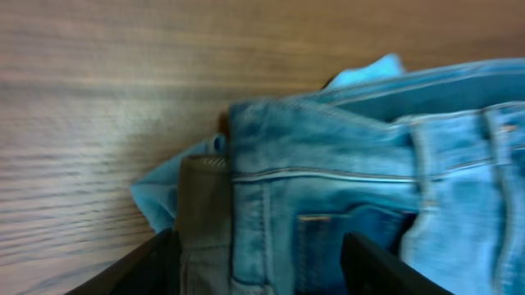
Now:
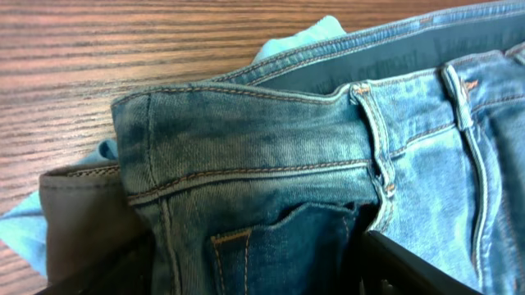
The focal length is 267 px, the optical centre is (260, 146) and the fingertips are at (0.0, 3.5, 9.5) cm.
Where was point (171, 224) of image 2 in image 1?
[270, 201]
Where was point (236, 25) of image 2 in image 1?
[315, 56]
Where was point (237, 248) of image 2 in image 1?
[317, 229]
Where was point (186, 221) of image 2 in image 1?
[282, 201]
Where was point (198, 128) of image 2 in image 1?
[297, 134]
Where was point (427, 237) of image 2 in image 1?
[457, 252]
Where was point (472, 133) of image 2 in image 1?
[505, 170]
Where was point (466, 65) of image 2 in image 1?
[506, 110]
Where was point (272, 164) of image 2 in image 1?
[346, 169]
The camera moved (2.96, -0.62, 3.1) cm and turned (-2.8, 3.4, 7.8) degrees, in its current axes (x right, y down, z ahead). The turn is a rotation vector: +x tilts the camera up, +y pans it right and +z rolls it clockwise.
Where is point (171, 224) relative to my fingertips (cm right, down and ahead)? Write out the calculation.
Same point in image 1: (270, 201)
Lens distortion: small
With the camera's turn undone = (270, 201) rotated by (2.8, -3.4, -7.8) degrees = (261, 187)
Disparity in x = 261 - 171 = 90 px
Pixels from centre = 261 - 260 = 1 px
Depth = (focal length * move right - pixels from centre * move ahead) / disparity = (267 * 2.96 - 1 * 3.1) / 90 = (790.32 - 3.1) / 90 = 787.22 / 90 = 8.7 cm
Right of the camera = (x - centre x) * depth / focal length = (171 - 260) * 8.7 / 267 = -2.9 cm
Down from the camera = (y - centre y) * depth / focal length = (224 - 146) * 8.7 / 267 = 2.5 cm
From the fingertips = (right, down, depth) - fingertips = (-2.9, 2.5, 8.7) - (0.0, 3.5, 9.5) = (-2.9, -1.0, -0.8) cm
Between the fingers? maybe
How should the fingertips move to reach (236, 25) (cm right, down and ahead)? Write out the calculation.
Same point in image 1: (315, 56)
Lens distortion: small
With the camera's turn undone = (315, 56) rotated by (2.8, -3.4, -7.8) degrees = (286, 36)
Disparity in x = 286 - 236 = 50 px
Pixels from centre = 286 - 260 = 26 px
Depth = (focal length * move right - pixels from centre * move ahead) / disparity = (267 * 2.96 - 26 * 3.1) / 50 = (790.32 - 80.6) / 50 = 709.72 / 50 = 14.2 cm
Right of the camera = (x - centre x) * depth / focal length = (236 - 260) * 14.2 / 267 = -1.3 cm
Down from the camera = (y - centre y) * depth / focal length = (25 - 146) * 14.2 / 267 = -6.4 cm
From the fingertips = (right, down, depth) - fingertips = (-1.3, -6.4, 14.2) - (0.0, 3.5, 9.5) = (-1.3, -9.9, 4.7) cm
Between the fingers? no
